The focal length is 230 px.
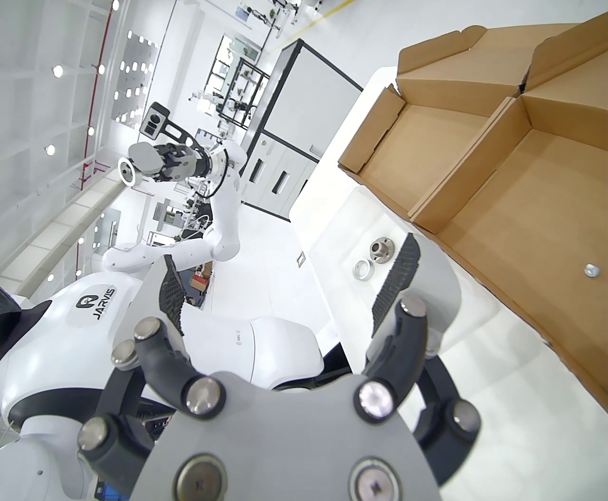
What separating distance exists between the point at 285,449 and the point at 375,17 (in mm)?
3455

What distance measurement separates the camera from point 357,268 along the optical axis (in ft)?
1.669

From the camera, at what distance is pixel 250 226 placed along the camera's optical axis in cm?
408.1

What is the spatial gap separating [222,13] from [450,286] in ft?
23.122

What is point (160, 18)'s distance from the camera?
4.564 m

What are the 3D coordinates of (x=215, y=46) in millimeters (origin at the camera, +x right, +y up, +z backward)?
(-1679, 4533, -5013)

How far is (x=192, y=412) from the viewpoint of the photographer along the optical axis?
0.052 meters

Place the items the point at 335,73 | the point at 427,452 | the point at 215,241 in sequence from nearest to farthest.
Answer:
the point at 427,452, the point at 215,241, the point at 335,73

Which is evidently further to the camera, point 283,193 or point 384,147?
point 283,193

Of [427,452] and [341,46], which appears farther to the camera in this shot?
[341,46]

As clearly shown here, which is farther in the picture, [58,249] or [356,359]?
[58,249]

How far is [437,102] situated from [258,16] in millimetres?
6349

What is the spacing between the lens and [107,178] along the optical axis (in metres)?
5.641

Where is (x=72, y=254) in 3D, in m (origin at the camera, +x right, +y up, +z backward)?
(-5.007, -0.243, -5.138)

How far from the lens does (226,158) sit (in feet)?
1.736

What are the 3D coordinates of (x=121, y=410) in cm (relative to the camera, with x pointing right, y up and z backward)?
(-4.9, -4.9, -6.4)

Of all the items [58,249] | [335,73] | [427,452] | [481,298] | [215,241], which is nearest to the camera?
[427,452]

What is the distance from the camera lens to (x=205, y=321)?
526 millimetres

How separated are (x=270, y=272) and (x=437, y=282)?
272.5 cm

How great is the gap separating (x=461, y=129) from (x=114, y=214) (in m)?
6.925

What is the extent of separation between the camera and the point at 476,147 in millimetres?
298

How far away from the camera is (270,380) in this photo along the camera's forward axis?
0.499 metres

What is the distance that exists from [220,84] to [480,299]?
6717 mm
